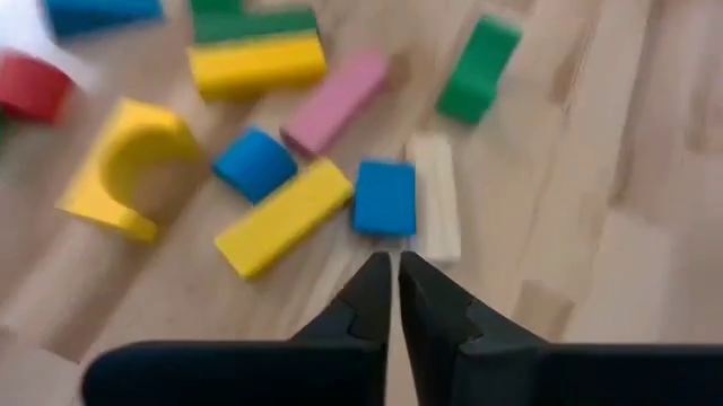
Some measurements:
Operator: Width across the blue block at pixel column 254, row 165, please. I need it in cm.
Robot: Approx. 3.1 centimetres.
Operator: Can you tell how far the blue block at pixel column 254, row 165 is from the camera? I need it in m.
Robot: Approx. 0.187 metres.
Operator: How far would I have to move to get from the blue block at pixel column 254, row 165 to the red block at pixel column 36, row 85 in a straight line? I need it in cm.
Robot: Approx. 12.4 centimetres.
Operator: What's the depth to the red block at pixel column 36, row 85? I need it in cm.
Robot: Approx. 19.1 centimetres.
